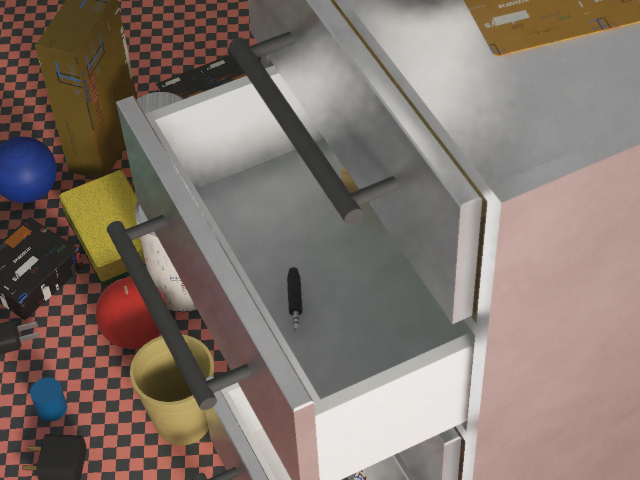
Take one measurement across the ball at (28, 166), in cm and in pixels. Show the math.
Physical span ≈ 6.5 cm
Opposite edges: (28, 137), (28, 202)
Apparent span = 202 - 137 = 65 px
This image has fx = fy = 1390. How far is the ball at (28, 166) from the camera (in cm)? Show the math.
Distance from the camera = focal length · physical span / apparent span = 1390 · 6.5 / 65 = 139.0 cm
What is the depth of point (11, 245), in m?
1.341
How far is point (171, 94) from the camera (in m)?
1.329
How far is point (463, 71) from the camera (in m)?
0.698
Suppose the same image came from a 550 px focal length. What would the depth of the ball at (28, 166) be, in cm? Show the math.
Distance from the camera = focal length · physical span / apparent span = 550 · 6.5 / 65 = 55.0 cm
